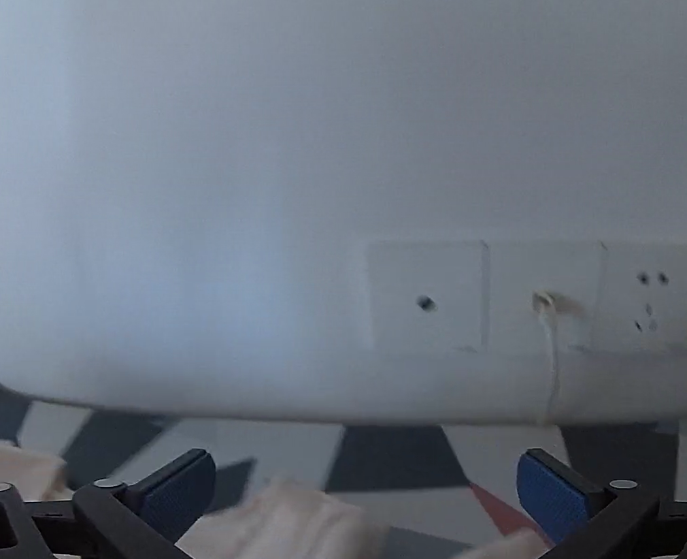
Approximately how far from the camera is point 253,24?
0.31 meters

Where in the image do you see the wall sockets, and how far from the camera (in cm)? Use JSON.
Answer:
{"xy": [648, 301], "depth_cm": 32.8}

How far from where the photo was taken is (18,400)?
0.51 m

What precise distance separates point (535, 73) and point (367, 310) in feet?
0.67

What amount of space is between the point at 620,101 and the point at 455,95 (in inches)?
4.33

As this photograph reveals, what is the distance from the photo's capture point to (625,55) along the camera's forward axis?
0.27m

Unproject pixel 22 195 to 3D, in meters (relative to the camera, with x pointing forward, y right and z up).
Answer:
(0.393, -0.290, 0.083)

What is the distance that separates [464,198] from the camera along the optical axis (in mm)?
331

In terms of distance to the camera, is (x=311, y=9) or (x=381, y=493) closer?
(x=311, y=9)

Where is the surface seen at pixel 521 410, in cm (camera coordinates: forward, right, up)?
(38.4, 14.3, -10.3)

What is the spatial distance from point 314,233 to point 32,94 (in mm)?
273

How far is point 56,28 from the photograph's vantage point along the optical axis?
12.82 inches

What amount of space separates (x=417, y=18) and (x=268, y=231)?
18.1 cm

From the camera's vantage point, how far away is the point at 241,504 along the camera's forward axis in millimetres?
350

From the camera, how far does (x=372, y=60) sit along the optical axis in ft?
1.00

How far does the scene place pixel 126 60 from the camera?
13.01 inches

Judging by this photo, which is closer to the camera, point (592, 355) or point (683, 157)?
point (683, 157)

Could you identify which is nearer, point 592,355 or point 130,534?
point 130,534
